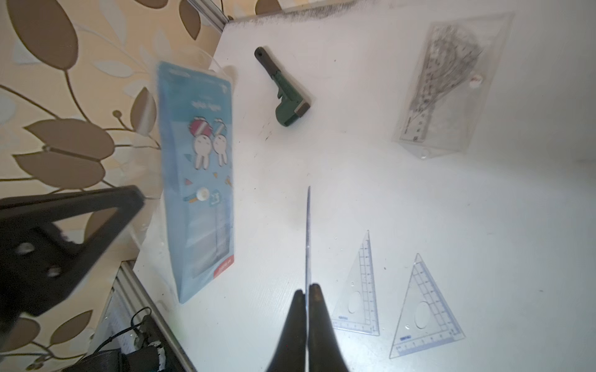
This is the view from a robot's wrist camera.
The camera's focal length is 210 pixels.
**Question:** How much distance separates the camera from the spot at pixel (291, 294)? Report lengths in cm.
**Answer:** Depth: 32.1 cm.

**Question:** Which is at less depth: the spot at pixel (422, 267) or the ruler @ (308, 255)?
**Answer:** The spot at pixel (422, 267) is closer.

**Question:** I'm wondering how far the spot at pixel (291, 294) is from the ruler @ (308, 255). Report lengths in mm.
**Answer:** 61 mm

